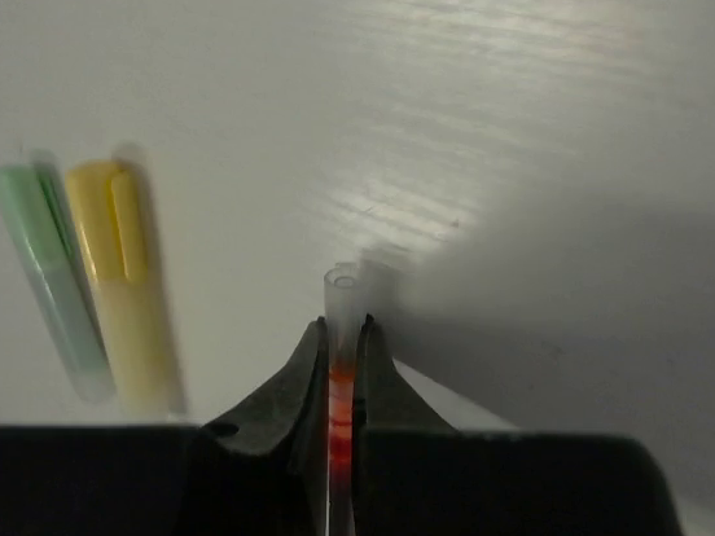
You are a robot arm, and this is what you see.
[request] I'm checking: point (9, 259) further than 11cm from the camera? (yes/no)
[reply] yes
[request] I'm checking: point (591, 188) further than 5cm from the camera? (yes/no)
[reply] yes
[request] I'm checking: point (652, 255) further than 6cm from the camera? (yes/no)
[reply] yes
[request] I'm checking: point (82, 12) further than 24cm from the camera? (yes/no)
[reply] no
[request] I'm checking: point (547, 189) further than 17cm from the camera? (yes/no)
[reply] no
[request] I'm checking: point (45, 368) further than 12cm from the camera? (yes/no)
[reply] yes
